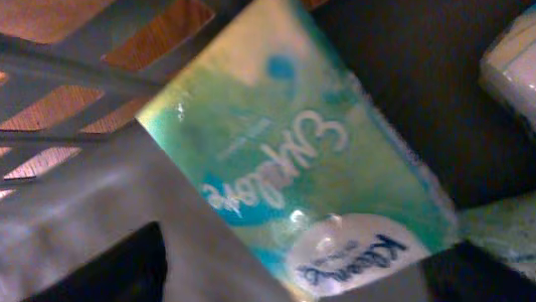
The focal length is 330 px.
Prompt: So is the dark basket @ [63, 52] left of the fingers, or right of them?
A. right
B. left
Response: B

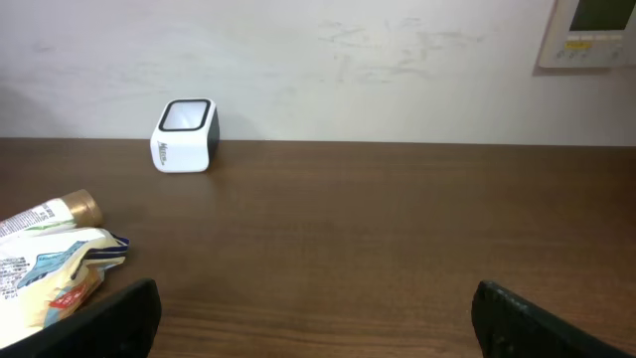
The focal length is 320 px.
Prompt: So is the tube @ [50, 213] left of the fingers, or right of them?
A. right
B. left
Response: B

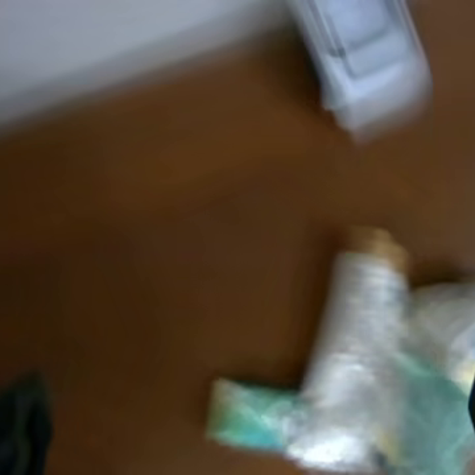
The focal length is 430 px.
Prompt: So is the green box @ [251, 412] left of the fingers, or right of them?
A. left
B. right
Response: A

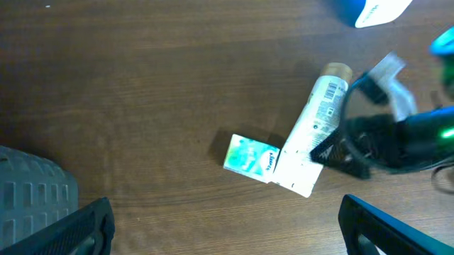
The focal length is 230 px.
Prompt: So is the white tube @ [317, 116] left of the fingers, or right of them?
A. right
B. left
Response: A

